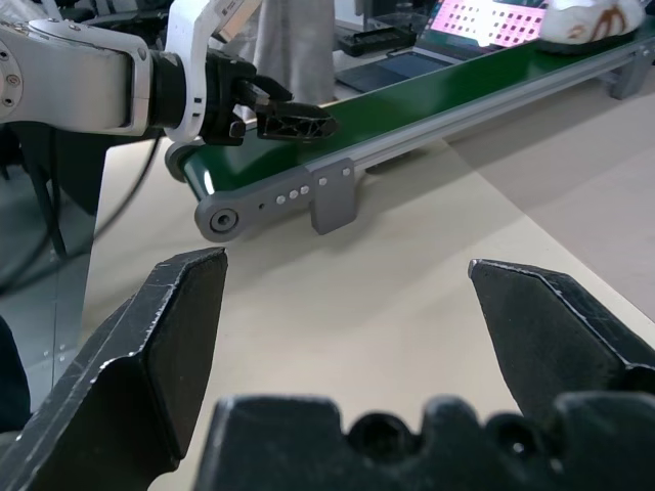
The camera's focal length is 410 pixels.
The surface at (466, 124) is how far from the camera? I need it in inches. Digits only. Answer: 14.5
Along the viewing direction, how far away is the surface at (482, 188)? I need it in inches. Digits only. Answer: 14.9
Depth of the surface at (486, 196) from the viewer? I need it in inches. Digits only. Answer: 14.6
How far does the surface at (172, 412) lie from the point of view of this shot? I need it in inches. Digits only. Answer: 2.5
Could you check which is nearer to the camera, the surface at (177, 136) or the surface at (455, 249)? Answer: surface at (177, 136)
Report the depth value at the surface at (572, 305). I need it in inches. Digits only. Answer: 2.7
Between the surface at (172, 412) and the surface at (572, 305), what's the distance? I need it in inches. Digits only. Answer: 2.7
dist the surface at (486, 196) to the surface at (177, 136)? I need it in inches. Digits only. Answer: 10.5
